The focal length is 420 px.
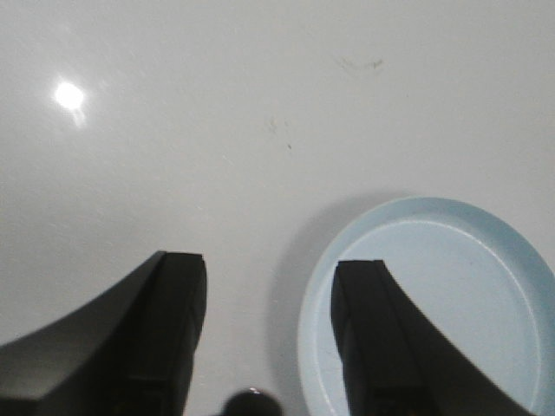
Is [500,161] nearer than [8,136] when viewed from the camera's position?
No

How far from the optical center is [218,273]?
26.3cm

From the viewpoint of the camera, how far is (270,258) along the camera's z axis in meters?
0.271

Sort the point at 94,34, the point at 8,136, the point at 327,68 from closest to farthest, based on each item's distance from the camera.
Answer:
the point at 8,136, the point at 94,34, the point at 327,68

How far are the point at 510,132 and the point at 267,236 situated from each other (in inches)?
8.03

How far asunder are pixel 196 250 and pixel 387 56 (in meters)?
0.198

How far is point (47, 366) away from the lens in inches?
2.59

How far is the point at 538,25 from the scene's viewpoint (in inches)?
13.90

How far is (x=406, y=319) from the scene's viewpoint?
8.8 cm

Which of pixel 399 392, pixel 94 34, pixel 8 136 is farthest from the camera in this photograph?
pixel 94 34

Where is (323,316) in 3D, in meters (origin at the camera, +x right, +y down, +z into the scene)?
(0.028, 0.080, 0.267)

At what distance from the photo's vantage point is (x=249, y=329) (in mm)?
259

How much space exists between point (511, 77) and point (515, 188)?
0.090 m

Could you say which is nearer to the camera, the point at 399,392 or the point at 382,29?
the point at 399,392

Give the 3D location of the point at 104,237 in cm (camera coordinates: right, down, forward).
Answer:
(-10.4, 2.9, 25.7)

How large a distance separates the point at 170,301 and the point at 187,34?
0.786 feet

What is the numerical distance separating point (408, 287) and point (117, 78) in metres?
0.234

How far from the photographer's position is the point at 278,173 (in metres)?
0.284

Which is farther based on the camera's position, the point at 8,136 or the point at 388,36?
the point at 388,36

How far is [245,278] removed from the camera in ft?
0.871

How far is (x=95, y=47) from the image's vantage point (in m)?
0.279

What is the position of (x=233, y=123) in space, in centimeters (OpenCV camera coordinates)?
(-3.0, -4.4, 28.6)

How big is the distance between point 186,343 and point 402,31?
304mm
